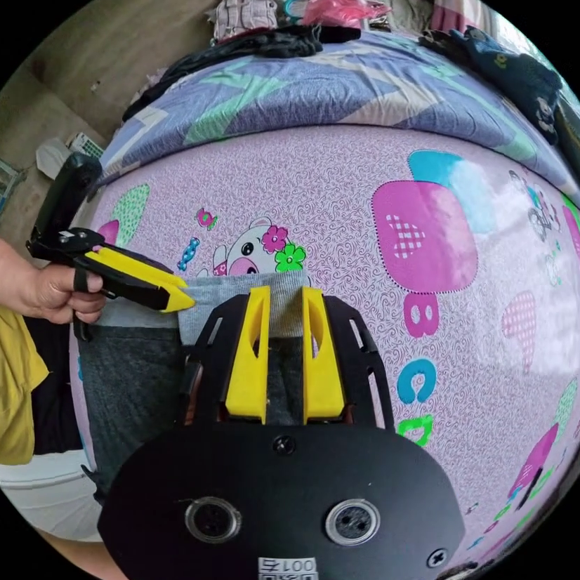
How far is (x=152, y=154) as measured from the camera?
10.30 inches

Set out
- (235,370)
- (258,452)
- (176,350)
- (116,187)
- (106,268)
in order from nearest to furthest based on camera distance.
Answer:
(258,452) → (235,370) → (106,268) → (176,350) → (116,187)

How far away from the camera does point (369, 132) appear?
21.7cm

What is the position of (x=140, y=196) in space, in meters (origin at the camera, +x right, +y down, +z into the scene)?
(-0.262, -0.166, 0.270)

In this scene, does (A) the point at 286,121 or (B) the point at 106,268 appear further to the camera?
(A) the point at 286,121

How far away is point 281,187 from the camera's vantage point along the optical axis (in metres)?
0.217

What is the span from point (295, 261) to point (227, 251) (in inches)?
3.11

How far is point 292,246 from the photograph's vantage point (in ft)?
0.650

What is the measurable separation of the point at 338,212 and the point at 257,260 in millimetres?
98

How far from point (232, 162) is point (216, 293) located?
0.644 feet

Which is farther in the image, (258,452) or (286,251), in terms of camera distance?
(286,251)

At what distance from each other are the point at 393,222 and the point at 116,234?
1.369ft

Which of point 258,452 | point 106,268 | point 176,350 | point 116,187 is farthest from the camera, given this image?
point 116,187

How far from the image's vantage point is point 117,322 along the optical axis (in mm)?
213

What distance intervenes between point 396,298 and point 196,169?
1.050ft

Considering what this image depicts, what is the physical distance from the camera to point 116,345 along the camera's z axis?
0.205 metres

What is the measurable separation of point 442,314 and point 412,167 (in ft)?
0.587

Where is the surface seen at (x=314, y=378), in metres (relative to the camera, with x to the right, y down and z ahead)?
(0.009, 0.032, 0.069)

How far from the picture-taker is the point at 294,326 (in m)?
0.165

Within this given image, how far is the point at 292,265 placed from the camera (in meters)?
0.193

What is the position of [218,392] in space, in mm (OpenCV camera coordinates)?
(-25, 36, 62)

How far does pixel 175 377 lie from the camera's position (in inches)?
7.14
